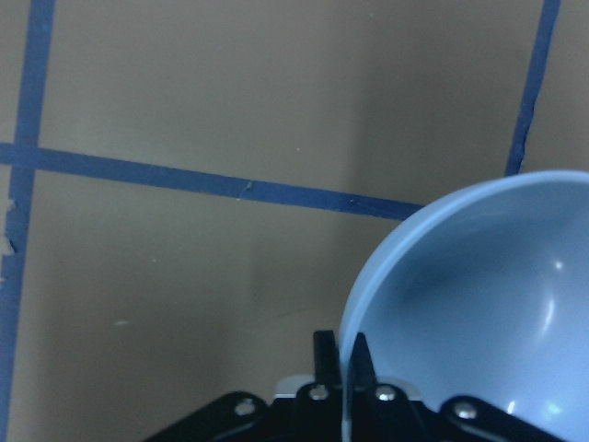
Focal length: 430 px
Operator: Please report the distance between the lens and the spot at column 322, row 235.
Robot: around 8.4 inches
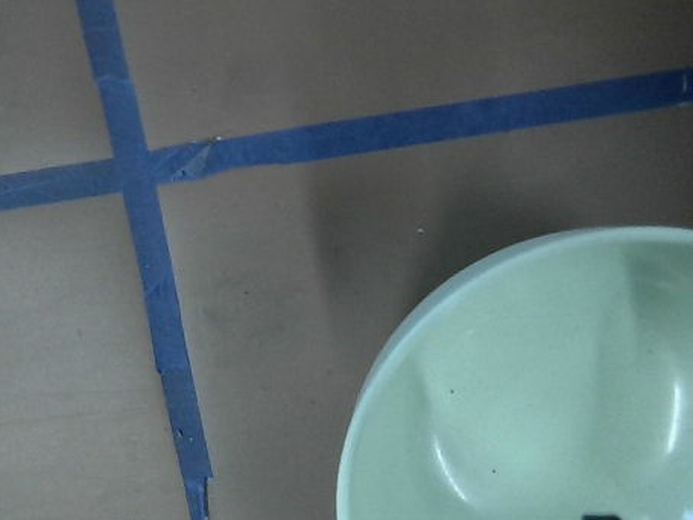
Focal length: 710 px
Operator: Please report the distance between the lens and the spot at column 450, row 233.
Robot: around 8.4 inches
